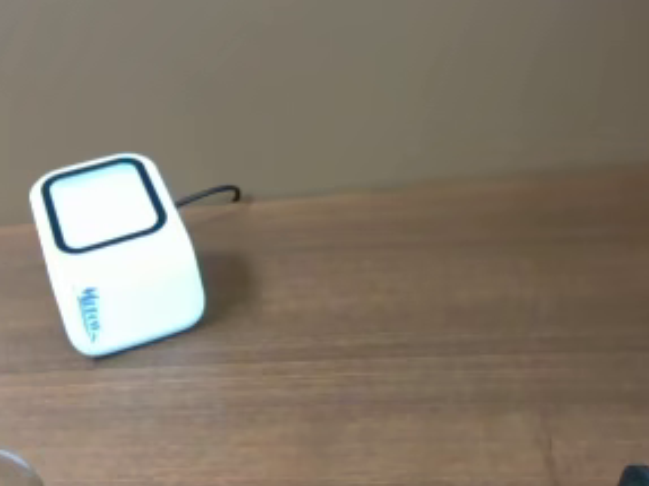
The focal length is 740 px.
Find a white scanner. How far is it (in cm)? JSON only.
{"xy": [118, 254], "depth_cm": 45.2}
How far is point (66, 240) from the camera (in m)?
0.47
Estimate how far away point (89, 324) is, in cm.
44.9
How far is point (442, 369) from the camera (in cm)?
39.8
